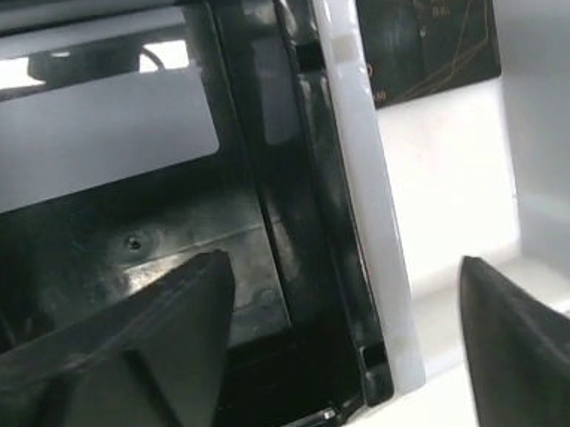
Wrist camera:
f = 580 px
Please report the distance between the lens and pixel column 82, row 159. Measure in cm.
I'd say 21.5 centimeters.
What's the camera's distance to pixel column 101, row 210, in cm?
The camera is 22.1 centimeters from pixel column 101, row 210.
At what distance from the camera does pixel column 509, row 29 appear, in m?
That's 0.237 meters.
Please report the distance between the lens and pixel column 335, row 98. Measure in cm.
Approximately 15.7 centimeters.
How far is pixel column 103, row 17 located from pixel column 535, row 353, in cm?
approx 17.9 centimeters
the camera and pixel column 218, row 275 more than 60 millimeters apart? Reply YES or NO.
YES.
